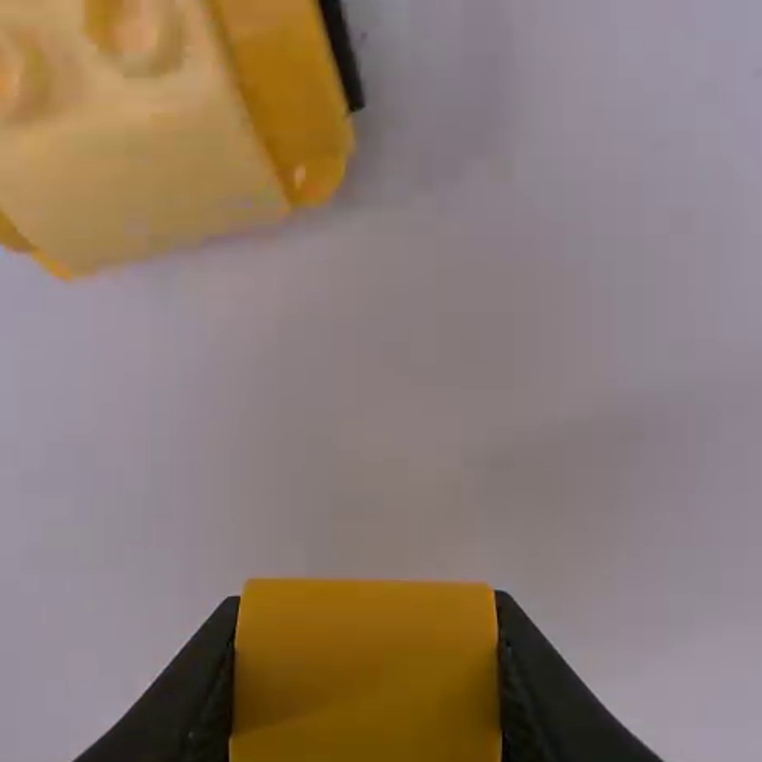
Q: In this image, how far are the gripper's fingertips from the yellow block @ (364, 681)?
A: approx. 0.7 in
